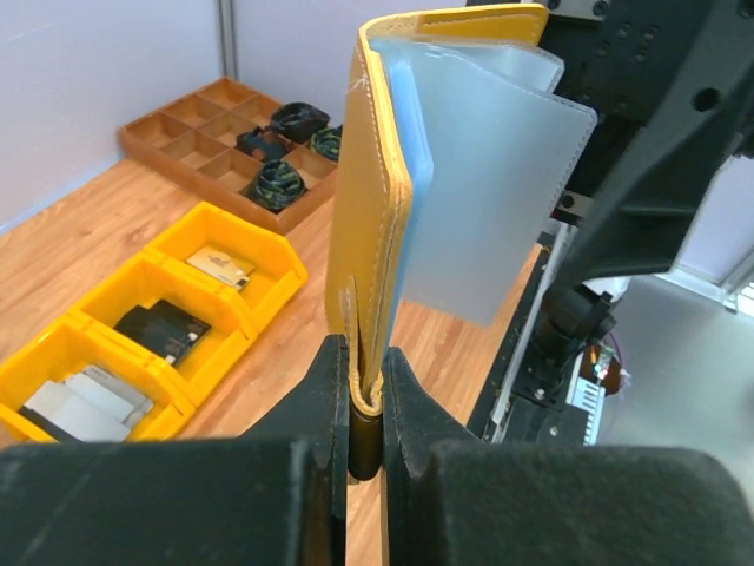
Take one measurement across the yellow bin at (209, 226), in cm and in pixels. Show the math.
True span ~ 18.7 cm
Opposite edges: (183, 218), (290, 299)
Apparent span = sqrt((290 - 183)**2 + (299 - 218)**2) = 134 px
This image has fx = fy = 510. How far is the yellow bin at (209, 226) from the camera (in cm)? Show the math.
Distance = focal length * true span / apparent span = 510 * 18.7 / 134 = 71.2 cm
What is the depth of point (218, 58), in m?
1.015
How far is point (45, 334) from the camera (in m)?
0.548
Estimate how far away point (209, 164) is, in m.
0.840
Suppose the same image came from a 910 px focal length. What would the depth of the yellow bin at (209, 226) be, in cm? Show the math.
Distance = focal length * true span / apparent span = 910 * 18.7 / 134 = 127.0 cm
